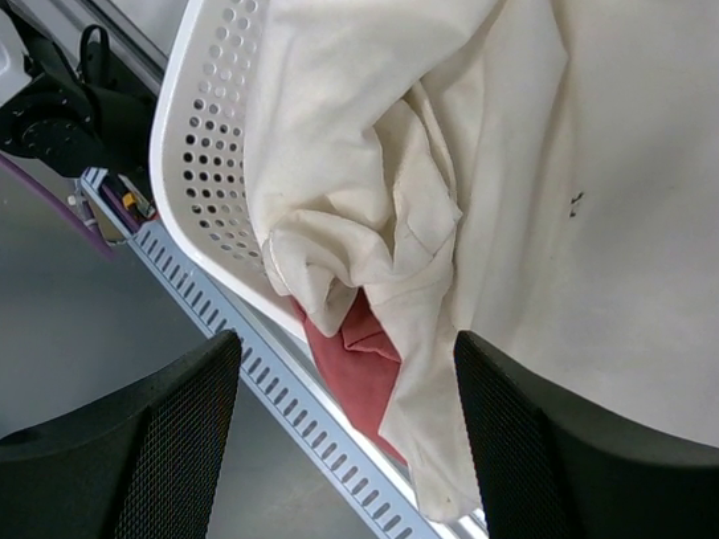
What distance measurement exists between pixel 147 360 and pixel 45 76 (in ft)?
0.81

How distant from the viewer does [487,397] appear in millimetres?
115

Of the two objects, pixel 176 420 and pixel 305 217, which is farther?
pixel 305 217

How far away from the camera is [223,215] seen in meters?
0.36

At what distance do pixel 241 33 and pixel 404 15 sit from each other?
0.572 ft

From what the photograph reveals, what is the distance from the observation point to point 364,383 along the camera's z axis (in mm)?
253

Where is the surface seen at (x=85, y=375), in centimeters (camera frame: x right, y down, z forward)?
(-26.6, 10.3, 49.5)

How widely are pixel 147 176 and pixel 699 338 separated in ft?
1.33

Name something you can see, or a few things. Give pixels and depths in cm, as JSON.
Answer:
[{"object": "cream cloth", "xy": [584, 154], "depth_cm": 16.7}, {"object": "white basket", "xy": [208, 127], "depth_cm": 35.2}]

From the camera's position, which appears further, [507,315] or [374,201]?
[374,201]

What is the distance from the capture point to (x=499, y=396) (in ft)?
0.35

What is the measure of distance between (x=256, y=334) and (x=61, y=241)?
24.5 cm

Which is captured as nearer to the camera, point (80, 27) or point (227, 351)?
point (227, 351)

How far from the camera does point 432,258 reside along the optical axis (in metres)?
0.20

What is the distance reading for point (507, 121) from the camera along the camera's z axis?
17.5cm

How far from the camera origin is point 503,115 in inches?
6.93

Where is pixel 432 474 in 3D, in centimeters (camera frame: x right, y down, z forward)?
(3.1, 8.7, 21.8)

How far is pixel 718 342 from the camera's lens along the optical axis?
161mm
